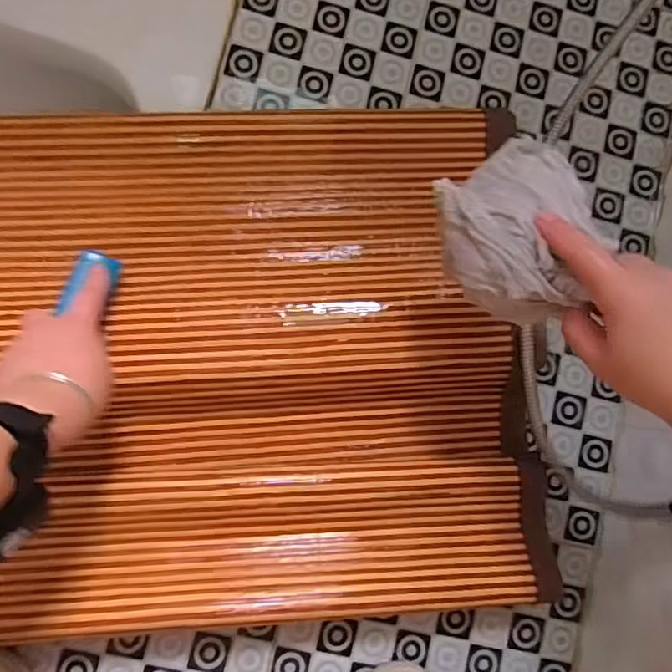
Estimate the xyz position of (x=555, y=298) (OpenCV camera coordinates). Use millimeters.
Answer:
(146, -25, 383)

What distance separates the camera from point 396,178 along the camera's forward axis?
571 millimetres

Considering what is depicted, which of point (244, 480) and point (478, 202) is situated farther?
point (244, 480)

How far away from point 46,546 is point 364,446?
0.278m

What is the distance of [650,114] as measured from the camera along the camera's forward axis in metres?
0.644

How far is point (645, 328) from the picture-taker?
0.335 meters

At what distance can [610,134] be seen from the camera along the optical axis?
63.9cm

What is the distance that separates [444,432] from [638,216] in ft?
1.071

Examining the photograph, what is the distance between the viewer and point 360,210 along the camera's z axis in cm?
56.9

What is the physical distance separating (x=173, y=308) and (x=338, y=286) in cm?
15.5

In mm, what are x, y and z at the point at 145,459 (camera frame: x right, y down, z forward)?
(-164, 106, 497)

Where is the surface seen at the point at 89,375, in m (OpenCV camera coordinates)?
(-0.179, 0.029, 0.420)

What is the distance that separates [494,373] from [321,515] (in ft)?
0.693

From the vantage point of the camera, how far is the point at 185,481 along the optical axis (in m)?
0.510

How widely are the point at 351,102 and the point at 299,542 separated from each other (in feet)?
1.442

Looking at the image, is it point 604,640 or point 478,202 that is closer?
point 478,202

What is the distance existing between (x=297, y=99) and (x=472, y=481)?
0.422 meters

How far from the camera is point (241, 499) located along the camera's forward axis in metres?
0.522

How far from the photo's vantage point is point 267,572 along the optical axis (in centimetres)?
51.0

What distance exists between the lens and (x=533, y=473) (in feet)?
1.808

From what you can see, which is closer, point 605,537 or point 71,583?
point 71,583

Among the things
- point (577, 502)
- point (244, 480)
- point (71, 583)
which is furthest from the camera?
point (577, 502)

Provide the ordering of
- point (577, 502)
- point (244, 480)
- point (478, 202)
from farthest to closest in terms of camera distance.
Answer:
point (577, 502), point (244, 480), point (478, 202)
